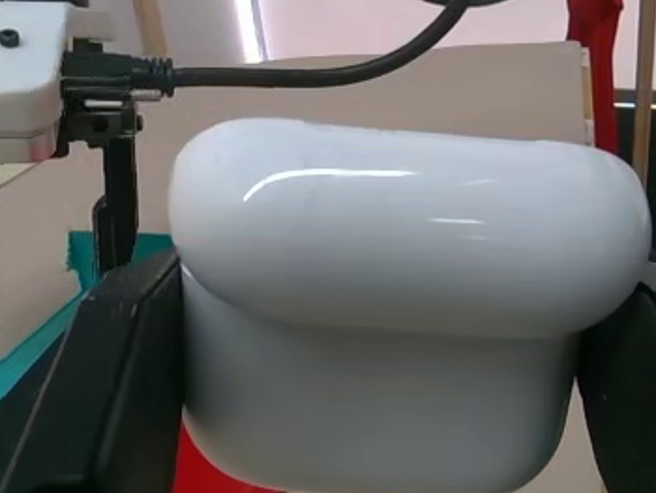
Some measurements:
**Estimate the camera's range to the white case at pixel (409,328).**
Roughly 8.0 cm

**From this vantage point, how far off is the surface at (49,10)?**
Roughly 21.2 cm

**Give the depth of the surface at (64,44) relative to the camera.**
Roughly 20.6 cm

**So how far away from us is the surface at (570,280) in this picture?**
Roughly 7.3 cm

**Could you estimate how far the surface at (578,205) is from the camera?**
Roughly 7.3 cm

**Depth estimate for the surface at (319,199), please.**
Roughly 7.2 cm

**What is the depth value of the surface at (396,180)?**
Roughly 7.4 cm

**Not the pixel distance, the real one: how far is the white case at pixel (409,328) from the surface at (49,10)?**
Roughly 17.8 cm

